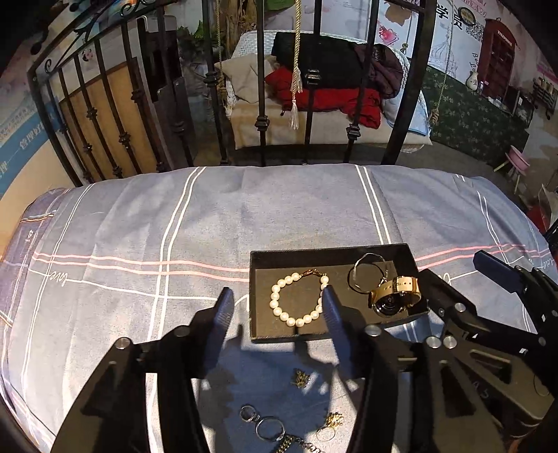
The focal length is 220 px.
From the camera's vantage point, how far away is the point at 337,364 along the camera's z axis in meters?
0.192

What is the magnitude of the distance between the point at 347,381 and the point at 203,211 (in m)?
0.293

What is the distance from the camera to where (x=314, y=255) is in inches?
9.47

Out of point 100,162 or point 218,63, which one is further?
point 218,63

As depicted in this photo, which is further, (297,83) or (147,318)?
(297,83)

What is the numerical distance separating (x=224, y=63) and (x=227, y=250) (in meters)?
1.095

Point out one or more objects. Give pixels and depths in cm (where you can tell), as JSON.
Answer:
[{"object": "gold chain", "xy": [285, 445]}, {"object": "shallow black rectangular tray", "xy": [256, 258], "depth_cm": 23.6}, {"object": "small gold clasp", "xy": [312, 271], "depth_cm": 25.4}]

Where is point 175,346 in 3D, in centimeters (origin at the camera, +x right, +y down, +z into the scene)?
(-3.9, 4.3, 6.7)

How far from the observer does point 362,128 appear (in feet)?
2.829

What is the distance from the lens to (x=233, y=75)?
2.890 feet

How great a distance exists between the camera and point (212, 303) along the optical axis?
229mm

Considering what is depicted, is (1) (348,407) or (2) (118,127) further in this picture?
(2) (118,127)

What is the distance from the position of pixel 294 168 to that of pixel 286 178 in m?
0.034

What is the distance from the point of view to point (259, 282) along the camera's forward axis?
0.821 feet

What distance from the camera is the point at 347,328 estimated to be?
85 mm

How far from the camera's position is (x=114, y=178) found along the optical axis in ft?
2.053

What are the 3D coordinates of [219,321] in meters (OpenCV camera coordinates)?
(-0.028, 0.041, 0.094)

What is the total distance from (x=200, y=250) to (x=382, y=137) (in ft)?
3.211
